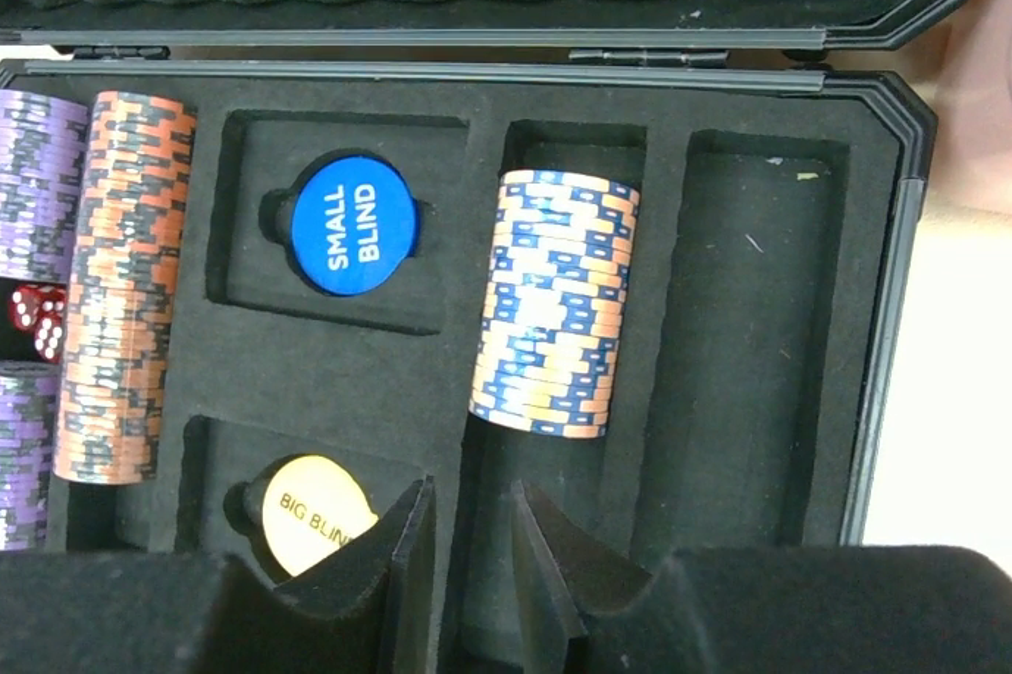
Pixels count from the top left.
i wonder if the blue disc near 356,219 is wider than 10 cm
nope
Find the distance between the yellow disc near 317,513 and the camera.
22.8 cm
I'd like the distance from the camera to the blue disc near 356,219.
22.3 cm
